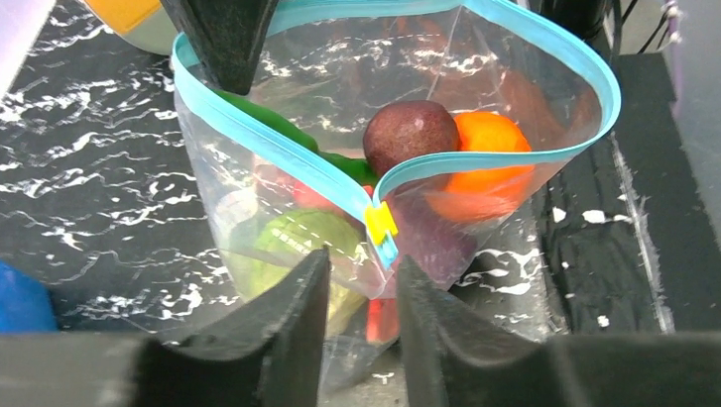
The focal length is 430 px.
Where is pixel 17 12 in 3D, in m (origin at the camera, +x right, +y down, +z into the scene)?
(-0.546, -0.305, 0.689)

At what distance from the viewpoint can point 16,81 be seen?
25.44 inches

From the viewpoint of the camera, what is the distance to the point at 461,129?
0.829 feet

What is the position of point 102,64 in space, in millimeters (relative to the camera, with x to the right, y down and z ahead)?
(-370, -199, 619)

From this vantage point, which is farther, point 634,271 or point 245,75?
point 634,271

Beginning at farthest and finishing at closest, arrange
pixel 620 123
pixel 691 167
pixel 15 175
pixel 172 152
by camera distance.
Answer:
pixel 15 175
pixel 172 152
pixel 620 123
pixel 691 167

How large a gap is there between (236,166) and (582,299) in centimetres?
29.2

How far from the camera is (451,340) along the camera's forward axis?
77 mm

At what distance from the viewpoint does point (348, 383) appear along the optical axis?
0.340 meters

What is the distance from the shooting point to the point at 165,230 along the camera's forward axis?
0.453 meters

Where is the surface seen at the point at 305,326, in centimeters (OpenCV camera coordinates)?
(-1.4, 3.3, 11.3)

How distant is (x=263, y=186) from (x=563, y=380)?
0.486 ft

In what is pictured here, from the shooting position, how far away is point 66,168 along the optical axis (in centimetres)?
53.2

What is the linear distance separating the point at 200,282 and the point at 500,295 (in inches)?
10.89

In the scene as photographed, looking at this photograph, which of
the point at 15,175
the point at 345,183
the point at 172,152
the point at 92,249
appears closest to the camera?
the point at 345,183

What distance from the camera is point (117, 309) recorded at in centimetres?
42.0

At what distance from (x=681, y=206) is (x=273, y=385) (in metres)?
0.390

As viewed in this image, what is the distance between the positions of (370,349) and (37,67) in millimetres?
668

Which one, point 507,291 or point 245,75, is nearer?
point 245,75

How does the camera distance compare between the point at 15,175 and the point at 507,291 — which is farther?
the point at 15,175

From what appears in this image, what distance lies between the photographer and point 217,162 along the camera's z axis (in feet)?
0.555

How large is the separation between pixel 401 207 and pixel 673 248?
0.903 feet

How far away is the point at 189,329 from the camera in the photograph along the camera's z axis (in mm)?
393
